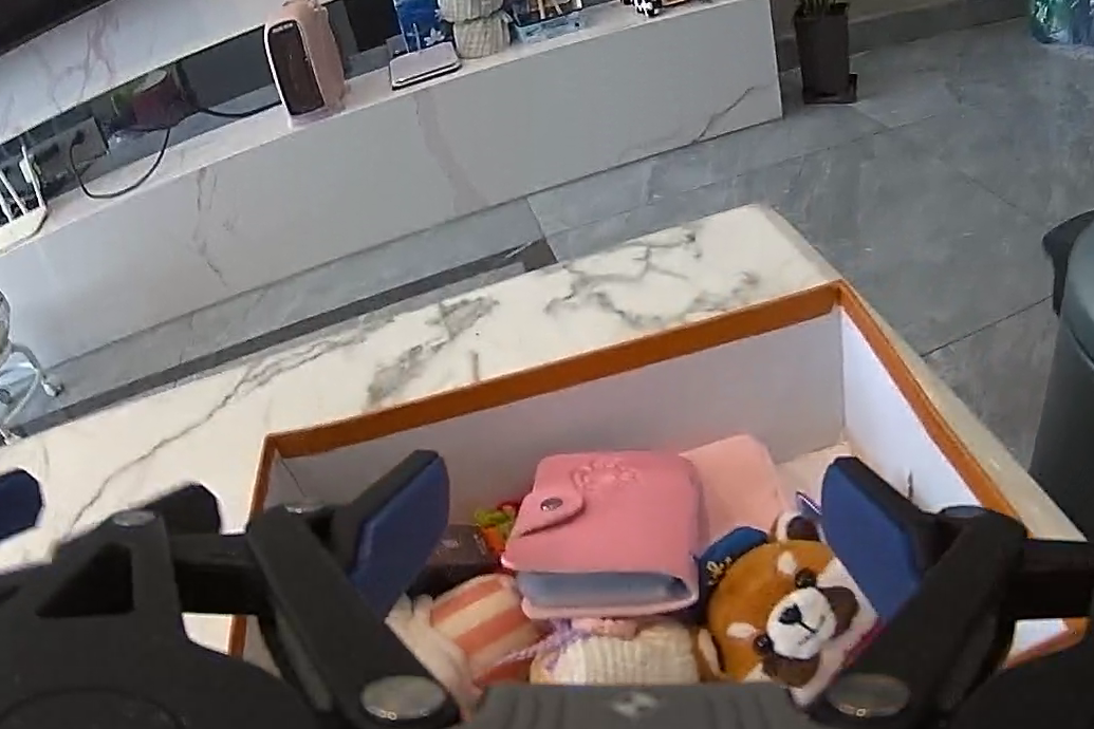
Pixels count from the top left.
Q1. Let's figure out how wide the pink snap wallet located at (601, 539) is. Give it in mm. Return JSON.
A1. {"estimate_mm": 79}

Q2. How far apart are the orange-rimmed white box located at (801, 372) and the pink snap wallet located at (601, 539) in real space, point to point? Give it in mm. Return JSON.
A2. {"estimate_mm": 145}

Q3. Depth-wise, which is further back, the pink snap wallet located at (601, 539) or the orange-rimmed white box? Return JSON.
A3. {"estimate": "orange-rimmed white box"}

